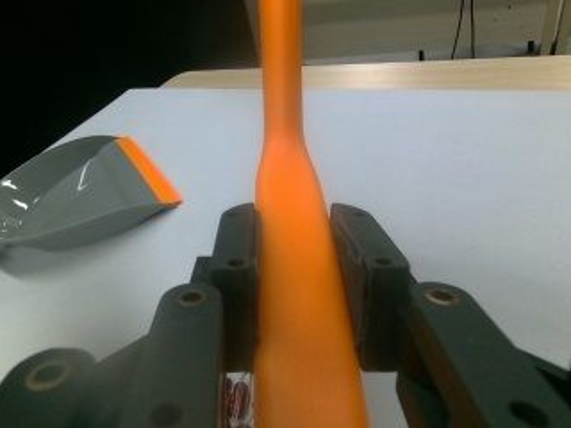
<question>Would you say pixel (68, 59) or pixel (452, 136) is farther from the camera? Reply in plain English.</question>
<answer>It would be pixel (68, 59).</answer>
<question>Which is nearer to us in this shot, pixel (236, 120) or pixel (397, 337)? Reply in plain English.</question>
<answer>Pixel (397, 337) is closer.</answer>
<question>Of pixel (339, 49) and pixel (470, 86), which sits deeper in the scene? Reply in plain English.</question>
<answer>Pixel (339, 49), it's more distant.</answer>
